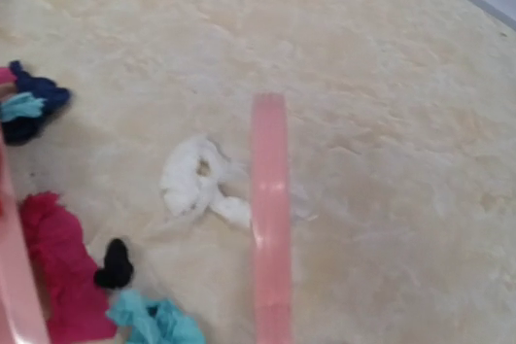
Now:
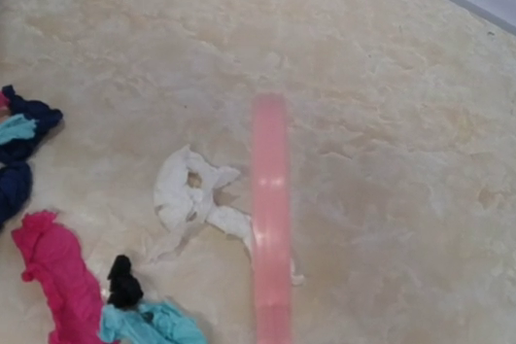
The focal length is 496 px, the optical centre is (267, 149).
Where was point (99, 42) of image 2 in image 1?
[110, 19]
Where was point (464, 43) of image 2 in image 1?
[476, 43]
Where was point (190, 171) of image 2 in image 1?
[197, 158]
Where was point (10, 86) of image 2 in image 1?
[17, 62]
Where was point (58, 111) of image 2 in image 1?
[66, 90]
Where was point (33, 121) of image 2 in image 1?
[40, 100]
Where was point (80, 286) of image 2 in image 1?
[81, 270]
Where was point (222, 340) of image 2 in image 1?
[221, 331]
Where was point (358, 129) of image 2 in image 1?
[366, 125]
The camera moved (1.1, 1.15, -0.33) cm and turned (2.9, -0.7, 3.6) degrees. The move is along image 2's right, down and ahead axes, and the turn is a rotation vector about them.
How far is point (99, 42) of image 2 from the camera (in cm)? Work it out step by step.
Match in image 1: (110, 19)
Lens distortion: too large to triangulate
Depth by eye ≈ 39.8 cm
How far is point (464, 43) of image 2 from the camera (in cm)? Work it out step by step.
Match in image 1: (476, 43)
Lens distortion: too large to triangulate
Depth by eye ≈ 50.1 cm
